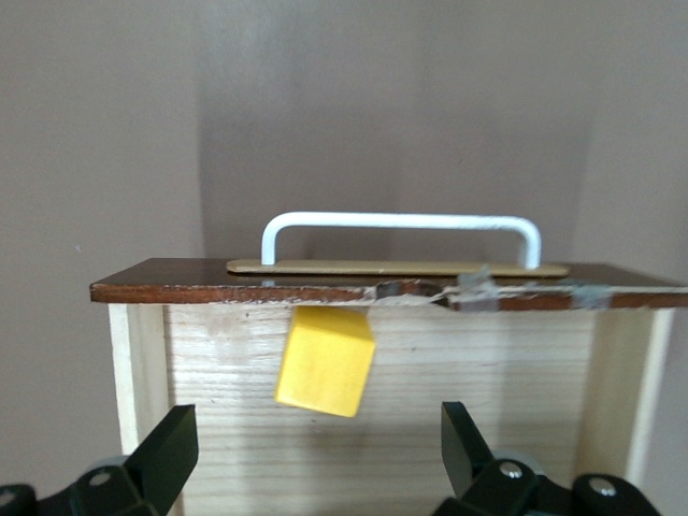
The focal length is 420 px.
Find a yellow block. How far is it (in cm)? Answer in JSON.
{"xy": [330, 343], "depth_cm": 23.3}
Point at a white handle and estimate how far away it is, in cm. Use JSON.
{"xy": [338, 219], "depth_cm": 24.5}
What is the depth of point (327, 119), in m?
0.357
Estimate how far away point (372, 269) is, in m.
0.238
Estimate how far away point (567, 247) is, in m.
0.407
